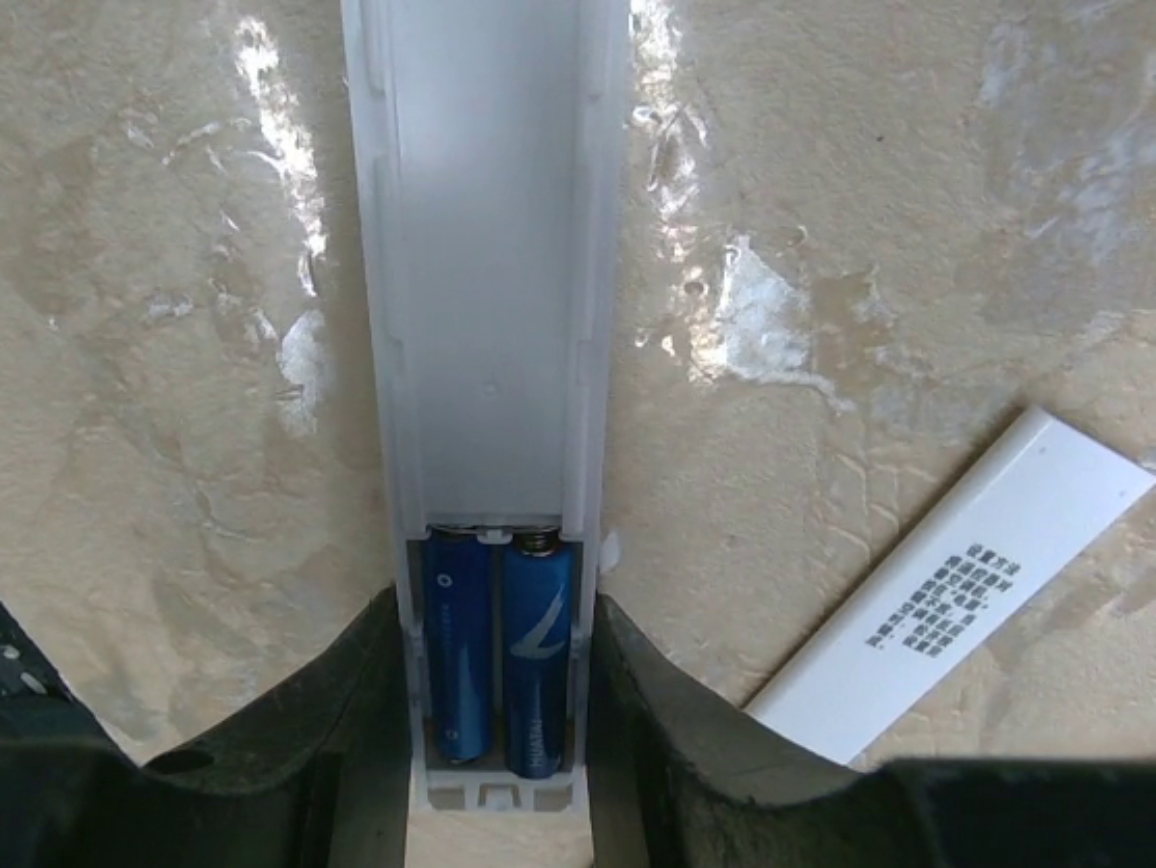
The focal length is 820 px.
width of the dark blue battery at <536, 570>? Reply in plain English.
From the image, the width of the dark blue battery at <536, 570> is estimated at 1.0 centimeters.
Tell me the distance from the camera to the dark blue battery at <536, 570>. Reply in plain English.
The distance between the lens and the dark blue battery at <536, 570> is 11.9 centimeters.
